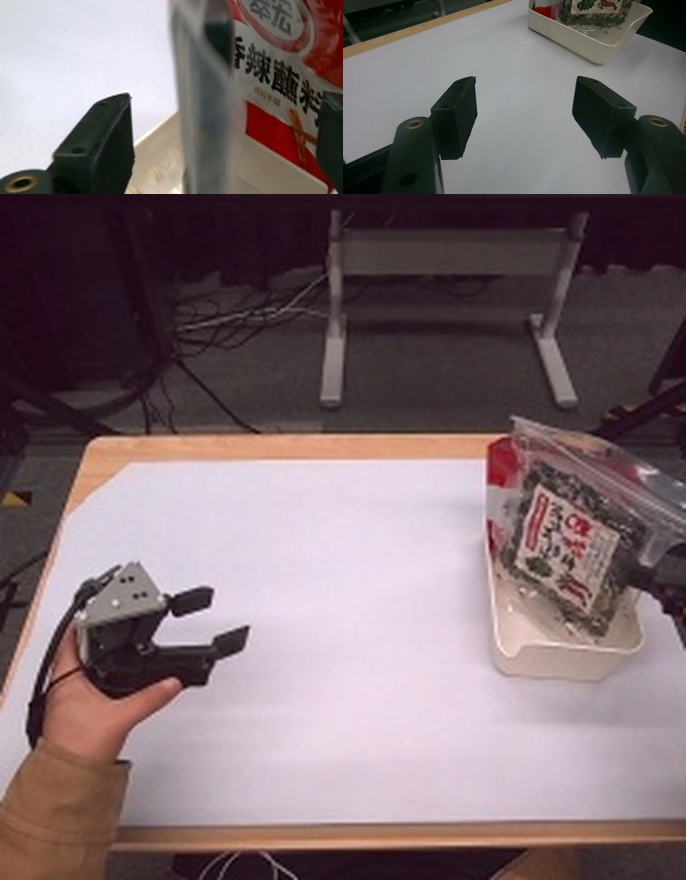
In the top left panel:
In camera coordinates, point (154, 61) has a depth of 16.7 in.
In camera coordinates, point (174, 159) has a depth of 11.5 in.
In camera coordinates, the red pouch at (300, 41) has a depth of 7.0 in.
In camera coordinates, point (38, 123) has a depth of 14.5 in.
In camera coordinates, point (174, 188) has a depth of 11.1 in.
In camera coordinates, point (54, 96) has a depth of 15.7 in.
